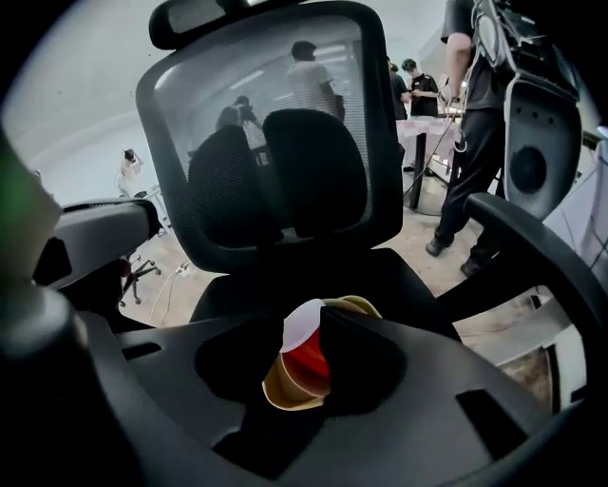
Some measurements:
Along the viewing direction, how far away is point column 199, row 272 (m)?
1.150
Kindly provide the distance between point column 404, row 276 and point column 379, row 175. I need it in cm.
19.2
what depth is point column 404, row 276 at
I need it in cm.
23.5
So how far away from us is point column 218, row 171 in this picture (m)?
0.213
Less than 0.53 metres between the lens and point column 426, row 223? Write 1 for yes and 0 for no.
0
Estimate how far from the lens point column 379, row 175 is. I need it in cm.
22.3
